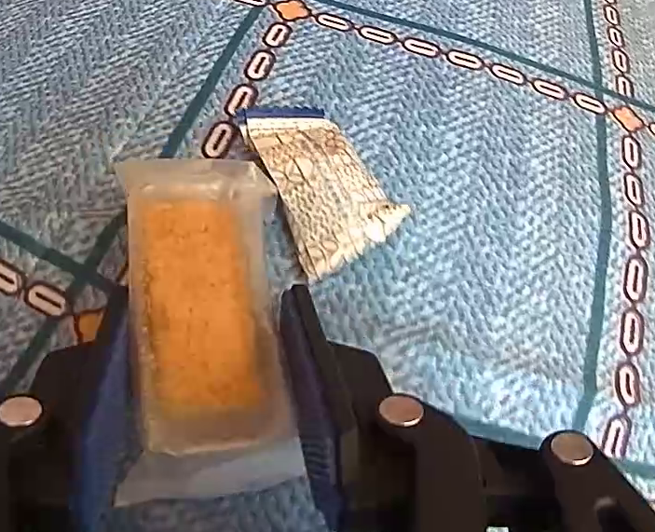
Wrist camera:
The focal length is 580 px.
[INFO] distance from camera to the spot at pixel (129, 200): 130 millimeters.
[INFO] depth at the spot at pixel (87, 411): 79 millimeters.
[INFO] deeper object, the spot at pixel (643, 195) vs the spot at pixel (378, 206): The spot at pixel (643, 195).
[INFO] viewer distance to the spot at pixel (214, 9): 184 millimeters.
[INFO] camera-to-spot at pixel (651, 107) distance: 184 millimeters.
[INFO] the spot at pixel (143, 187) distance from lens: 131 millimeters.
